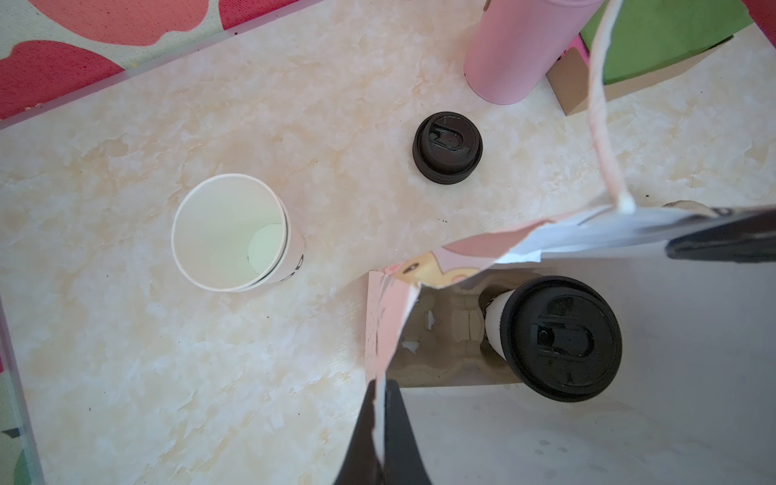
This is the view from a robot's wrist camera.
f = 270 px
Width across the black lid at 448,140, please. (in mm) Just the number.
88

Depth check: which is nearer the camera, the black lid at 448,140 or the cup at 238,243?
cup

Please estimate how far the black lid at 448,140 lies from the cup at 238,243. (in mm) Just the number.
272

